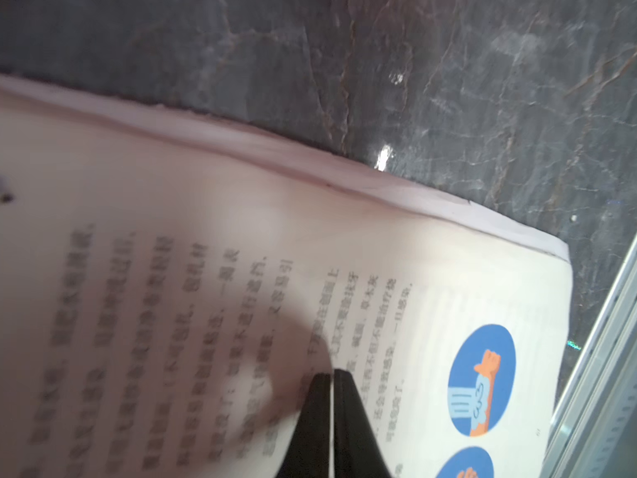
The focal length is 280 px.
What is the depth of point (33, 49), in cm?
7.3
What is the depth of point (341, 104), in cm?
10.4
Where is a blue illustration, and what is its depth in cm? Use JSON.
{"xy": [483, 366], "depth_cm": 12.9}
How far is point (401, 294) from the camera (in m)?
0.112
